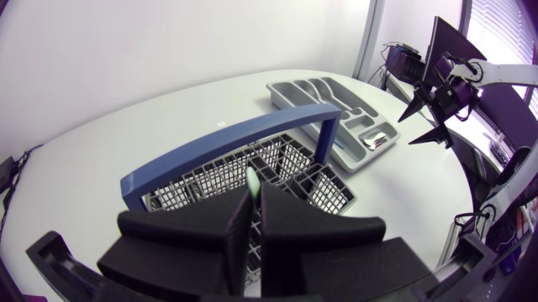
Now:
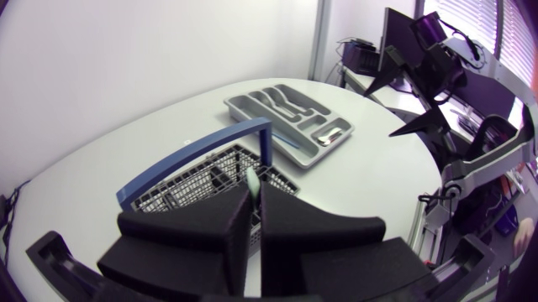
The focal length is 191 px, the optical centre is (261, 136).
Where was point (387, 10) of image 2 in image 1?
[437, 19]
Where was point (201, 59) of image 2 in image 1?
[245, 40]
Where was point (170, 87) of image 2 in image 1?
[208, 64]
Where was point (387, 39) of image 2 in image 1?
[434, 48]
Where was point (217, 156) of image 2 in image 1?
[260, 144]
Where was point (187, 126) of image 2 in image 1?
[224, 107]
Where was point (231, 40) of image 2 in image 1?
[279, 24]
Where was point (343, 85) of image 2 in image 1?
[384, 90]
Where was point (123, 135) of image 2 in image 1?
[150, 108]
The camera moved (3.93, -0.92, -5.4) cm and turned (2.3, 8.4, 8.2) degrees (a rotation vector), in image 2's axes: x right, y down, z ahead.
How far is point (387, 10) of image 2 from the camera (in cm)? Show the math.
Match in image 1: (437, 19)
Lens distortion: too large to triangulate
Estimated depth ≈ 77.7 cm
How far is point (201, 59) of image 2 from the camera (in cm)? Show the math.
Match in image 1: (245, 40)
Lens distortion: too large to triangulate
Estimated depth ≈ 71.9 cm
